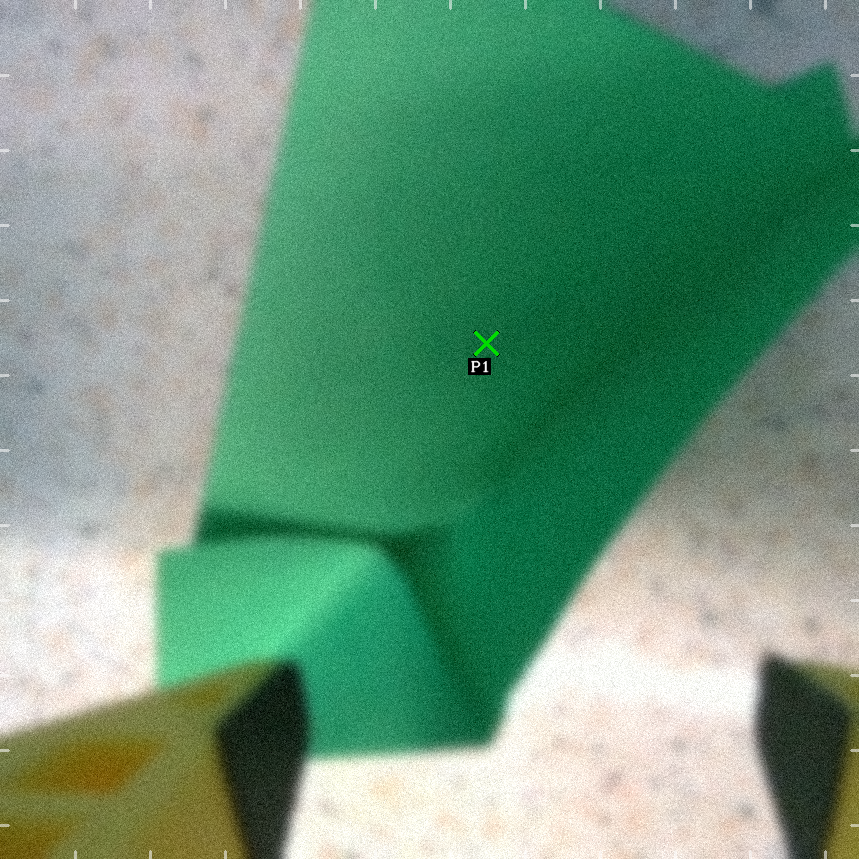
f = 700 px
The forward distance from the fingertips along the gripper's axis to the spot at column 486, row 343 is 5 cm.
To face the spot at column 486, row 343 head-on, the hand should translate 1 cm left and 3 cm up.
